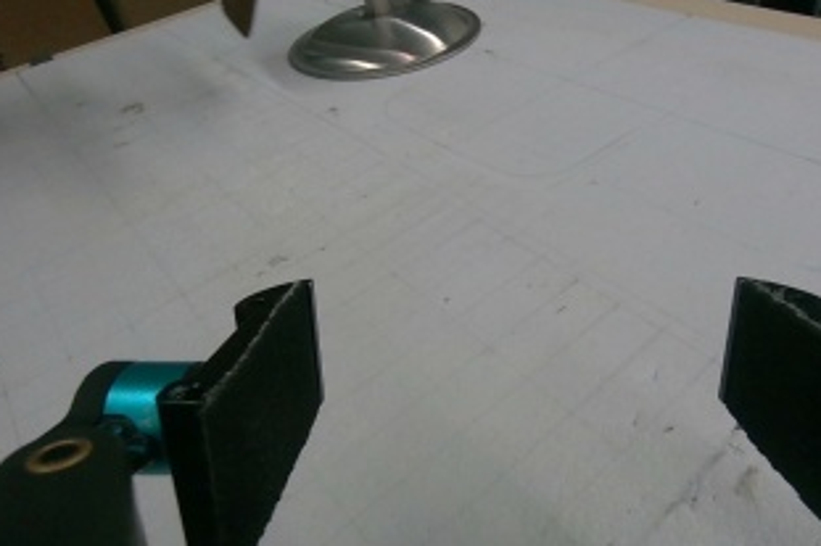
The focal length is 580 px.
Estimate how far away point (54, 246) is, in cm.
28.6
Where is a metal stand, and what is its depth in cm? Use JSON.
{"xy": [389, 35], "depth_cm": 41.9}
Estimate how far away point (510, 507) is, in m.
0.16
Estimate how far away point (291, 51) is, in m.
0.43
